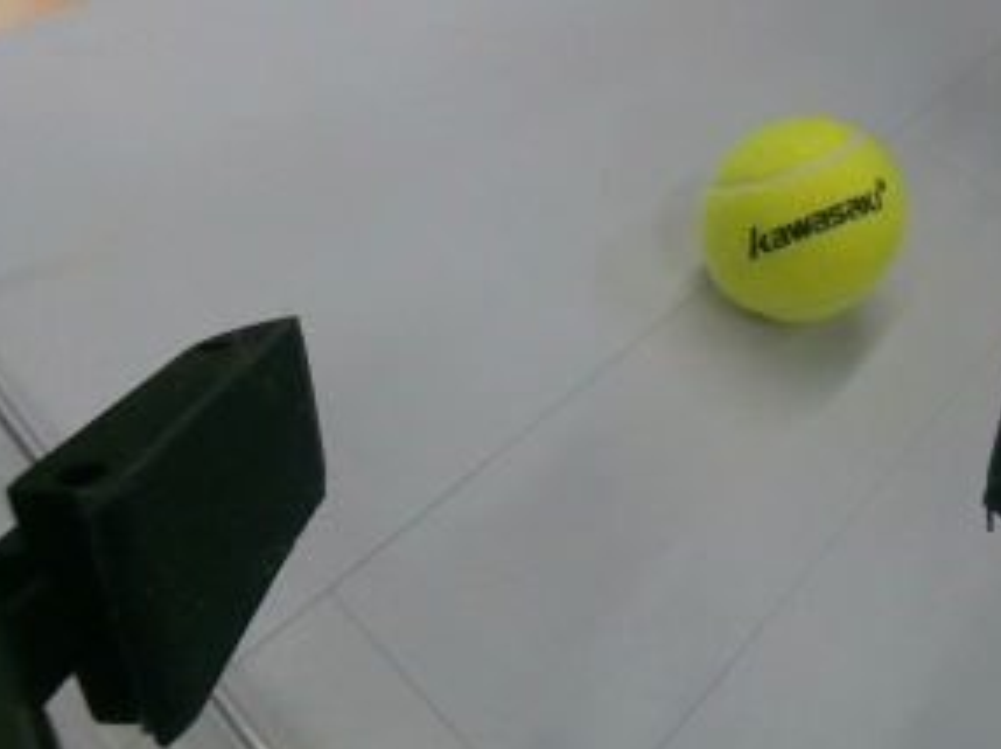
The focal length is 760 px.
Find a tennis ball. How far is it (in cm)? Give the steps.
Position in the image: (803, 201)
Edge pixels: (701, 218), (904, 218)
Span in the image = 904 - 701 = 203 px
True span ≈ 6.3 cm
Depth = focal length · true span / span in the image = 760 · 6.3 / 203 = 23.6 cm
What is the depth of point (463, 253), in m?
0.28
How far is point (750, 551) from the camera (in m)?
0.22
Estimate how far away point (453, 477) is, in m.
0.23
